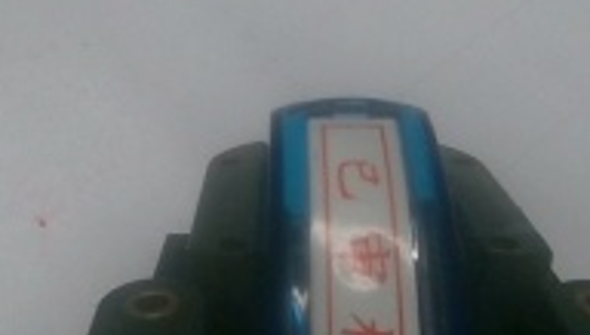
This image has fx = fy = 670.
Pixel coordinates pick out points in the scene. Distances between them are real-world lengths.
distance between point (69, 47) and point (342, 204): 0.112 metres.
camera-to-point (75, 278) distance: 0.139 metres.
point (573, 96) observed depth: 0.161 metres.
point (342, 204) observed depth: 0.085 metres.
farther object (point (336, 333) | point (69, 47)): Point (69, 47).
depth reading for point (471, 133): 0.156 metres.
